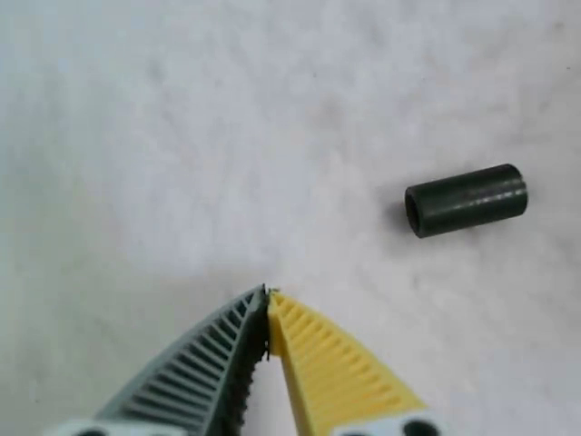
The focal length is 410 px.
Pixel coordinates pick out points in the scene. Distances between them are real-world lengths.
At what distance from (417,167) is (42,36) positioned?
16.3 cm

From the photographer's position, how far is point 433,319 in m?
0.14

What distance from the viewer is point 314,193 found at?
0.15 m

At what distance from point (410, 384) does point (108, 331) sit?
0.344ft

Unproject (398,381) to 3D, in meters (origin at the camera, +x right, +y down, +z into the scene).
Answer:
(0.022, 0.034, 0.085)

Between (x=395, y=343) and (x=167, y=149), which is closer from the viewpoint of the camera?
(x=395, y=343)

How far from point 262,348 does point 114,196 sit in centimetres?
8.4

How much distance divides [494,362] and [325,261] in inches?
2.49

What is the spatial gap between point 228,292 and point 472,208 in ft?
0.28

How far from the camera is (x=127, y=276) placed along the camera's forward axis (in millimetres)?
149

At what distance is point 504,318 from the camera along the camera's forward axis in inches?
5.34

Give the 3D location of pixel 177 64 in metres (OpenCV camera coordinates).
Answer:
(-0.046, -0.061, 0.164)

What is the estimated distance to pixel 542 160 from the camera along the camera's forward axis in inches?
5.71

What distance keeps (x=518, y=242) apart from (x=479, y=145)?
1.43 inches

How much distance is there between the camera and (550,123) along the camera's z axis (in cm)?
14.7

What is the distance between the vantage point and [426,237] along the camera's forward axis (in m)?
0.14

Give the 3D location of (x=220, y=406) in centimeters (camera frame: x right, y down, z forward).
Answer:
(-1.4, 3.8, 8.2)

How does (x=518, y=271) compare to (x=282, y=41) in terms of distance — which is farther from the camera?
(x=282, y=41)

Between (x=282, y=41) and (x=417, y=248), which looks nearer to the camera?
(x=417, y=248)

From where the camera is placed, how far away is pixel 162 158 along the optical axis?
15.7cm

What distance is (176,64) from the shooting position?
164 millimetres
